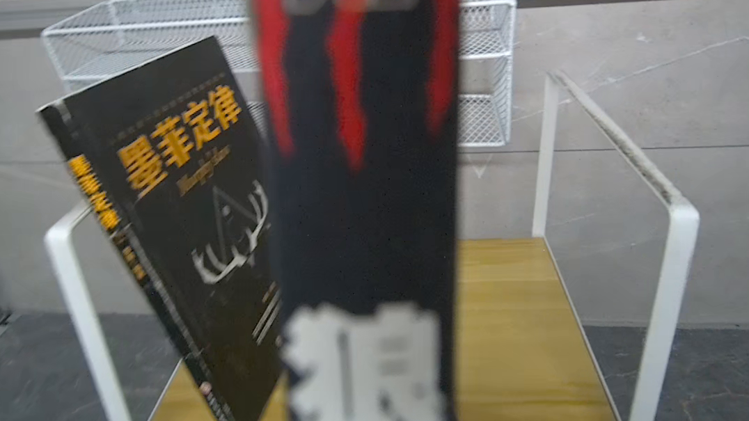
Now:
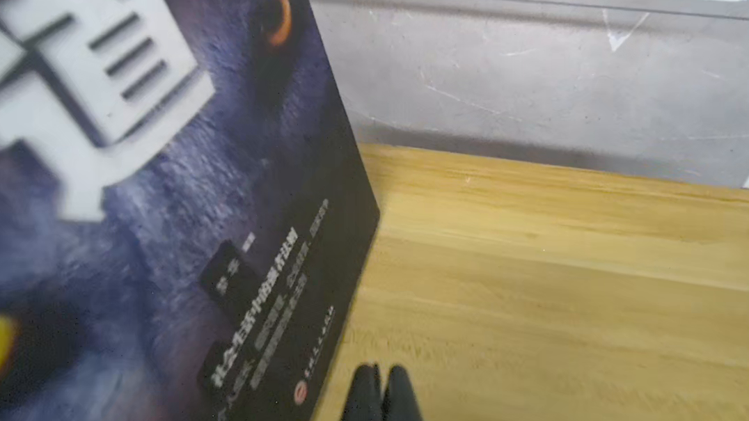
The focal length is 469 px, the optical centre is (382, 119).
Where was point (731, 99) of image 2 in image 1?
[554, 198]
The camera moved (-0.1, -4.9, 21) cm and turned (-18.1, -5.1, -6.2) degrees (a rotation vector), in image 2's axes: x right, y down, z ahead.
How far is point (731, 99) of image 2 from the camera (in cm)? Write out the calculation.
Match in image 1: (554, 198)
Lens distortion: small
With the camera's turn undone = (554, 198) rotated by (18.1, 5.1, 6.2) degrees = (600, 70)
Shift in x = 600 - 731 = -131 px
Pixels from centre = 600 - 382 = 218 px
Depth = (focal length * move right - pixels from centre * move ahead) / shift = (469 * (-0.1) - 218 * 21) / (-131) = (-46.9 - 4578) / (-131) = -4624.9 / (-131) = 35.3 cm
